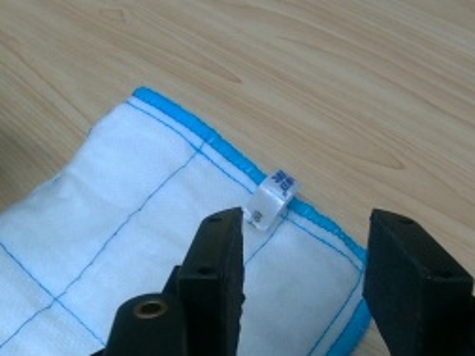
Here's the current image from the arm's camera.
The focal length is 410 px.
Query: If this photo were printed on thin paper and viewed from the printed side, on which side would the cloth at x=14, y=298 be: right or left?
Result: Left
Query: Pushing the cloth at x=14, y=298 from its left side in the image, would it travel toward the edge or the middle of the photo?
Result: The middle
